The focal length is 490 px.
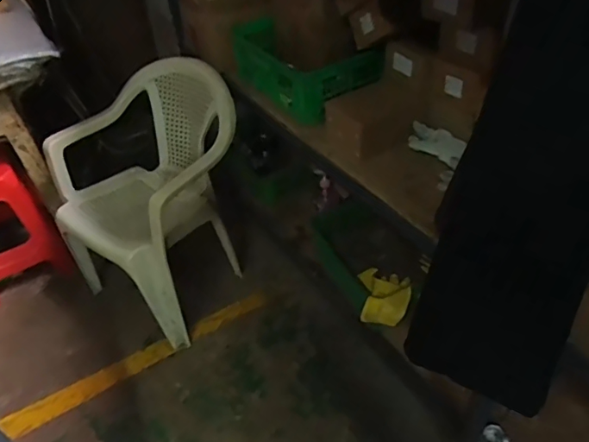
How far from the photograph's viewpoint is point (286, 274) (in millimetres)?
1691

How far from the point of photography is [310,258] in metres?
1.641

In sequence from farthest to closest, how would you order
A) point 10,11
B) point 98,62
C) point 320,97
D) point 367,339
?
point 98,62
point 10,11
point 367,339
point 320,97

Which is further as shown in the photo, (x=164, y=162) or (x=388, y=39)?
(x=164, y=162)

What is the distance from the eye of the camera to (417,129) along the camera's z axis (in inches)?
44.11

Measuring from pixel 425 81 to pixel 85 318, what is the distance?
4.452 ft

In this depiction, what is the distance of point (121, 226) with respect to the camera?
1.459 m

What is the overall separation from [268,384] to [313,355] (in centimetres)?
16.2

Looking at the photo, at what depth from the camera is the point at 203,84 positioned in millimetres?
1448

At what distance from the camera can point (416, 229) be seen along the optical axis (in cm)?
98.5

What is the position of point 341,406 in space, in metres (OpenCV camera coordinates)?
(0.135, 0.528, 1.401)

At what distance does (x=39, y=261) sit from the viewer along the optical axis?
1763 millimetres

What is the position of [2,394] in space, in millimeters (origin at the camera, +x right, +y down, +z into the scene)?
(-921, 548, 1545)

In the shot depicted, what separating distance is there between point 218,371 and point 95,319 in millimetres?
505

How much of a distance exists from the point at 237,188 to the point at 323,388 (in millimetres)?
717

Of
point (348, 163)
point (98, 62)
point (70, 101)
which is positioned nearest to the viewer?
point (348, 163)

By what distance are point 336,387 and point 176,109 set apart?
0.972 metres

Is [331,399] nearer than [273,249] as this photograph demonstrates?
Yes

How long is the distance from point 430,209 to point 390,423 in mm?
686

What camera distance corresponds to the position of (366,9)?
110.0 cm

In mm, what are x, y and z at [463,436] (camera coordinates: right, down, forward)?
(437, 556, 1268)

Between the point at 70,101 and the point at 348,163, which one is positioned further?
the point at 70,101

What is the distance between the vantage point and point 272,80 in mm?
1257
